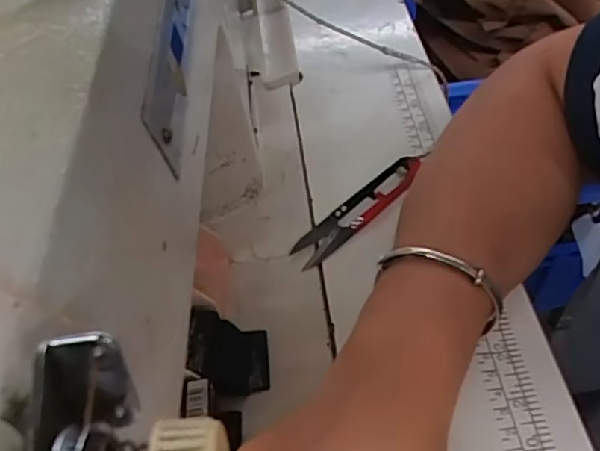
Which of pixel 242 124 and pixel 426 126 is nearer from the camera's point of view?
pixel 242 124

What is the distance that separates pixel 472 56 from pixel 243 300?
17.13 inches

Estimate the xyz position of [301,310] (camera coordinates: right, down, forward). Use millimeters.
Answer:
(1, 49, 339)

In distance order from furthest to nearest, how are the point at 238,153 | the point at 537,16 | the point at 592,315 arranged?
the point at 592,315 > the point at 537,16 > the point at 238,153

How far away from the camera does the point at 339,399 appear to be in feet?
0.805

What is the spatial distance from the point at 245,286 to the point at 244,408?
7.4 cm

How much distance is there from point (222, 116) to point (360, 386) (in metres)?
0.165

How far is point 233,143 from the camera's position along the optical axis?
13.66 inches

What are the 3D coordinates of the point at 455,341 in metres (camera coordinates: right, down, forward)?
(0.069, 0.052, 0.264)

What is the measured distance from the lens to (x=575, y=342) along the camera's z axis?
1098mm

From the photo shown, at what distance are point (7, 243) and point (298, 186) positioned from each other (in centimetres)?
31.0

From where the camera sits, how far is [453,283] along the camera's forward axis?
27.3 centimetres

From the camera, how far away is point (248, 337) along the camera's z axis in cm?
32.7

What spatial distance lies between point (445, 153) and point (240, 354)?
0.532 ft

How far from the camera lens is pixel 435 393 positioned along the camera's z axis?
24.8 centimetres

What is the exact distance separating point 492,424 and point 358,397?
87 mm

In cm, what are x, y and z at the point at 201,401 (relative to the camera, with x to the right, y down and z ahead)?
(-4.5, 8.0, 26.9)

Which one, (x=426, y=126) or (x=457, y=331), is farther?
(x=426, y=126)

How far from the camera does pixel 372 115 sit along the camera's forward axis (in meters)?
0.440

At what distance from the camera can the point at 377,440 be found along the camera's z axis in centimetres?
22.8

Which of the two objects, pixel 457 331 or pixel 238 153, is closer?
pixel 457 331

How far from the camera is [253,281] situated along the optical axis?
13.87 inches

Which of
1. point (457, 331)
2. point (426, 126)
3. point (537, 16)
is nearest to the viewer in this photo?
point (457, 331)
